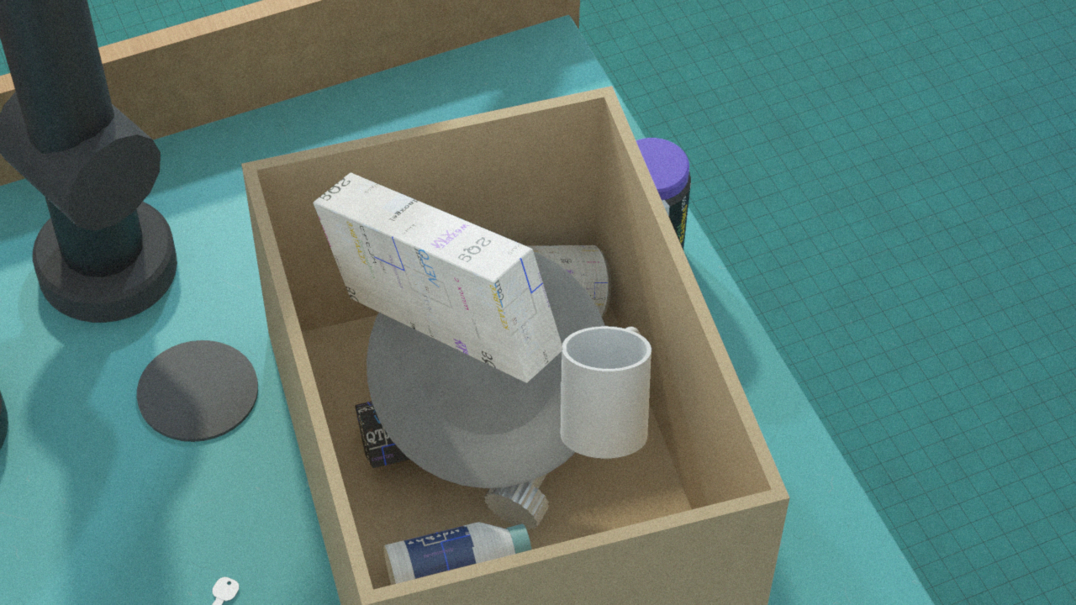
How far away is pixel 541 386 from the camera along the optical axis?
5.261ft

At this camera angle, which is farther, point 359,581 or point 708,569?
point 708,569

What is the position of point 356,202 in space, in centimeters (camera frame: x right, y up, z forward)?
(-13.4, 7.4, 150.7)

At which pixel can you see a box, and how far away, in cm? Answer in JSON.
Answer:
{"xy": [440, 276], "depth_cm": 144.9}

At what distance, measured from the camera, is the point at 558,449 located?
158.7cm

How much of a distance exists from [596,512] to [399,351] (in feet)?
0.681

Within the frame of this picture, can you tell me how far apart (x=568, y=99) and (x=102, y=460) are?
48.1 cm

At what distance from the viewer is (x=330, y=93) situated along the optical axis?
75.39 inches

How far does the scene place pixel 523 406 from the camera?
160.2 cm

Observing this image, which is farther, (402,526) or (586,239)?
(586,239)

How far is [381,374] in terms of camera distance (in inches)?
62.34

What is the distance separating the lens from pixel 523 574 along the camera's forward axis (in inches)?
53.92

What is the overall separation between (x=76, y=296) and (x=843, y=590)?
0.683 metres

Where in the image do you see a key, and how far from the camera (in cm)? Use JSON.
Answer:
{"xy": [224, 591], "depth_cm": 159.1}

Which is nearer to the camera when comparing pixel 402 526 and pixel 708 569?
pixel 708 569

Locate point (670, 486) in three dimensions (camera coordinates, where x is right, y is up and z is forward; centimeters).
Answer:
(10.7, -15.0, 165.3)

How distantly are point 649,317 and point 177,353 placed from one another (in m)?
0.407

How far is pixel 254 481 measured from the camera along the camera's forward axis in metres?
1.656

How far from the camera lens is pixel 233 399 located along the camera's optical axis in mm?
1699
